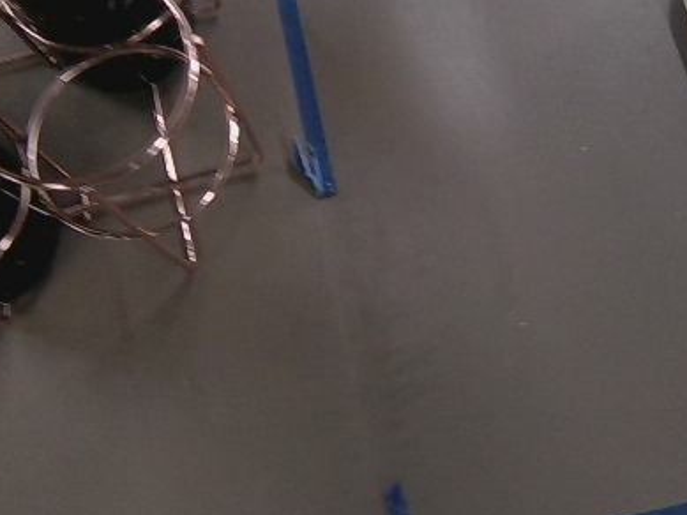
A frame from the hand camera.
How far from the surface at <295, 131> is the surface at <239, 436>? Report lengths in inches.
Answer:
Around 5.8in.
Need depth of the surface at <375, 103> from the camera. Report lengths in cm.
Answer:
Around 40.7cm.
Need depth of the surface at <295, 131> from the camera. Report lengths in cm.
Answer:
Around 40.8cm.
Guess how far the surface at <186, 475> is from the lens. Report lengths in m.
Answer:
Around 0.369m.
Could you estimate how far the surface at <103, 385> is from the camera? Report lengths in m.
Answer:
Around 0.383m.
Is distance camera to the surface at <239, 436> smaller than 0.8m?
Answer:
Yep.
